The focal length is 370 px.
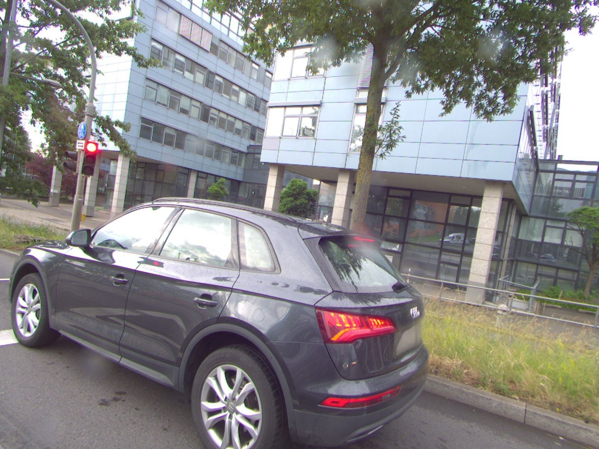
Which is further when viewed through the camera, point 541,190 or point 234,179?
point 234,179

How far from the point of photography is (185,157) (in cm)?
3768

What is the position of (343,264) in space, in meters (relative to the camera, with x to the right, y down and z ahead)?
(0.31, 0.27, 2.55)

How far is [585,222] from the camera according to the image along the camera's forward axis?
17.8 metres

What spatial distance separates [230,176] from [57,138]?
99.4 ft

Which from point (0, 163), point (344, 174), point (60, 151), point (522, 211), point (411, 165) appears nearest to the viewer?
point (0, 163)

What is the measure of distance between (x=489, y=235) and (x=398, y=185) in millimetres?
7847

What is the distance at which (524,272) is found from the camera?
1093 inches

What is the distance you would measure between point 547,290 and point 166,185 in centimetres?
3442

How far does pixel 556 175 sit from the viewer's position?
27.0 metres

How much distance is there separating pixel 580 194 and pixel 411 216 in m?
13.2

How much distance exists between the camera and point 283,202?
29.6 m

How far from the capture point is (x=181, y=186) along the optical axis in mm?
38387

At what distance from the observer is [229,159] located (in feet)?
140

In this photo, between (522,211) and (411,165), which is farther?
(522,211)

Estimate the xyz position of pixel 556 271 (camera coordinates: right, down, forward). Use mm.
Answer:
(18814, 3339, 26578)

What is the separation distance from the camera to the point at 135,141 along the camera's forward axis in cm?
3331

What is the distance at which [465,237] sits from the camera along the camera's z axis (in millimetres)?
21924

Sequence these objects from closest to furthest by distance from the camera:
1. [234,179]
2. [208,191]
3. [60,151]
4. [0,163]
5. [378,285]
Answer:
1. [378,285]
2. [0,163]
3. [60,151]
4. [208,191]
5. [234,179]

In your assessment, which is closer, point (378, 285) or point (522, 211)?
point (378, 285)

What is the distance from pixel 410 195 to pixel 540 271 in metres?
11.8

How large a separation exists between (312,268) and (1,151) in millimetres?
14297

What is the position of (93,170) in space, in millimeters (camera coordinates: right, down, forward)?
(-5139, -1290, 9349)
